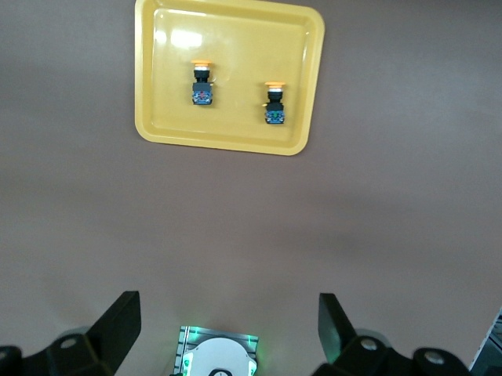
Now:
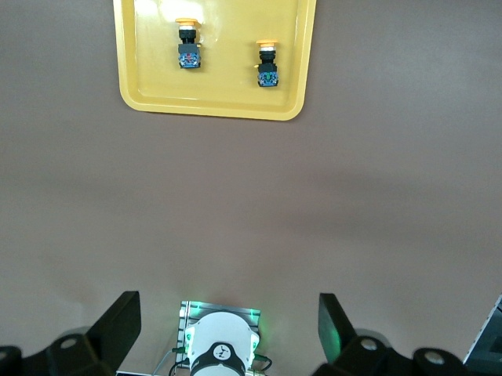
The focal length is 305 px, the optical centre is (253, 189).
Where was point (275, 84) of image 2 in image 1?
[281, 121]
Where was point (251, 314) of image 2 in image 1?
[249, 340]
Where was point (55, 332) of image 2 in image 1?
hidden
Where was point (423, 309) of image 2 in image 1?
[417, 338]
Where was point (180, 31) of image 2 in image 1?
[195, 71]
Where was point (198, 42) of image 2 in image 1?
[211, 81]
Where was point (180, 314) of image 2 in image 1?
[179, 339]
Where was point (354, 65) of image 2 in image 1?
[354, 106]
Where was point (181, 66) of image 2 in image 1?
[194, 102]
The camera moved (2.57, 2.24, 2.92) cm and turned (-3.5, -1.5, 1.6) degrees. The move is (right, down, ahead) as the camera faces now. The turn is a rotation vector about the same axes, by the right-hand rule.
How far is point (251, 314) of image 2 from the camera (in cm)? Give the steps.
Same point in image 1: (249, 340)
Lens distortion: small
With the camera's turn undone = (249, 340) rotated by (3.5, 1.5, -1.6) degrees = (261, 317)
Shift in x = 261 - 251 = 10 px
Pixels from centre = 261 - 253 = 8 px
Depth = (focal length * move right - pixels from centre * move ahead) / shift = (305 * 2.57 - 8 * 2.92) / 10 = (783.85 - 23.36) / 10 = 760.49 / 10 = 76.0 cm
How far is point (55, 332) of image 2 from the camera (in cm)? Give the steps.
Same point in image 1: hidden, so can't triangulate
Estimated depth ≈ 77.2 cm
